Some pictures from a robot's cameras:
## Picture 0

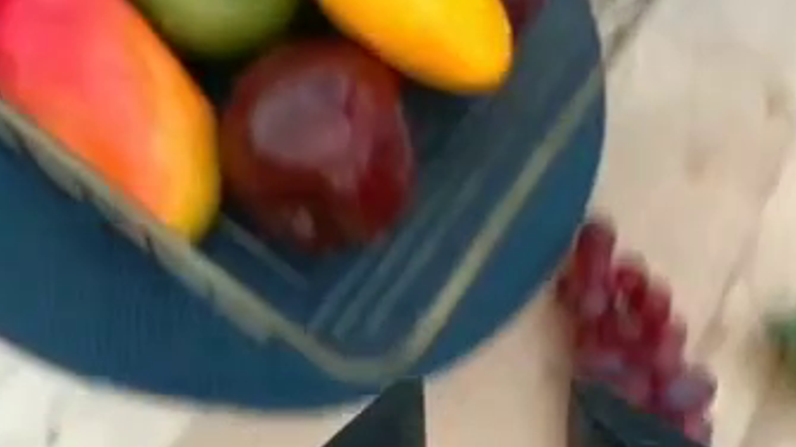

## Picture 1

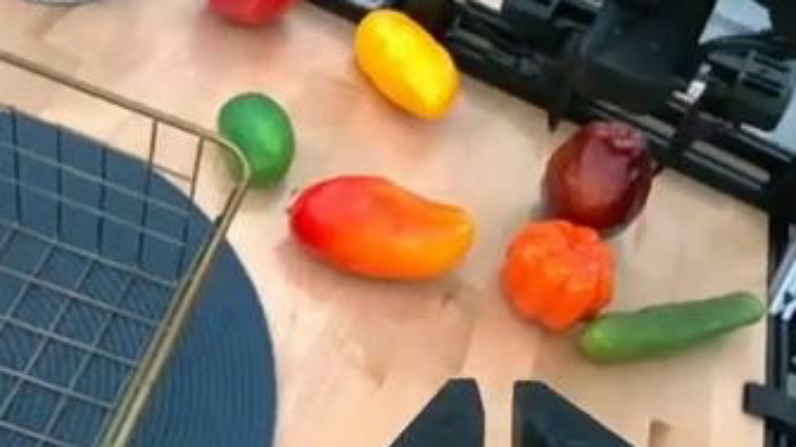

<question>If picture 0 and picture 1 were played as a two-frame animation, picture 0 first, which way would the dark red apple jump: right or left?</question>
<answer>Right</answer>
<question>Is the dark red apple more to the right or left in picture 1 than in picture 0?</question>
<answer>Right</answer>
